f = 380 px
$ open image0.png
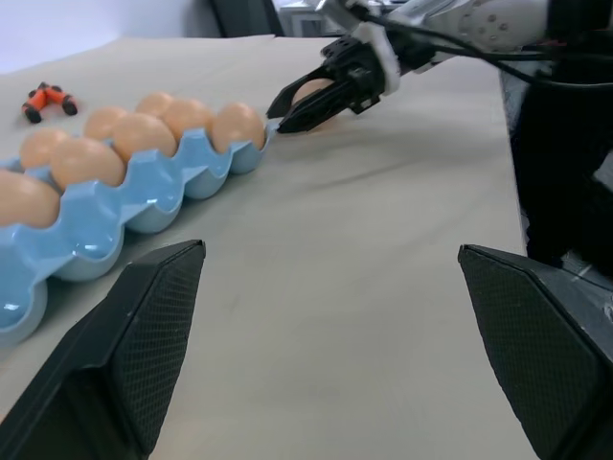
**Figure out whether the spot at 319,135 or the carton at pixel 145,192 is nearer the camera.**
The carton at pixel 145,192.

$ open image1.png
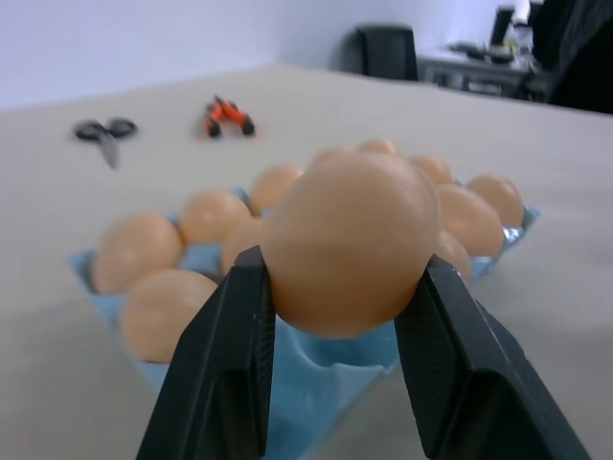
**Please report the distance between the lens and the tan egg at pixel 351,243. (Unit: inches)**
2.9 in.

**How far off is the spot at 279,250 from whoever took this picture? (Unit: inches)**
3.1 in.

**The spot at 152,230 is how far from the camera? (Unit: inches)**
6.8 in.

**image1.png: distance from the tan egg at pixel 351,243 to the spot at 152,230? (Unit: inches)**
4.9 in.

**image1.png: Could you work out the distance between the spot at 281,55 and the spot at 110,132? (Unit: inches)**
21.4 in.

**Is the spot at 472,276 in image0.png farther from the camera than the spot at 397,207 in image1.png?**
Yes.

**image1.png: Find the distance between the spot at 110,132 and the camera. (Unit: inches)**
15.7 in.

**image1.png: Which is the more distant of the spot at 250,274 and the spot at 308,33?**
The spot at 308,33.

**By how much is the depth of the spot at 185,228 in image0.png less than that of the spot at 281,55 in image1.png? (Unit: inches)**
23.5 in.

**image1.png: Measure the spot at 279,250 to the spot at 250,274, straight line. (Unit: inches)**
0.3 in.

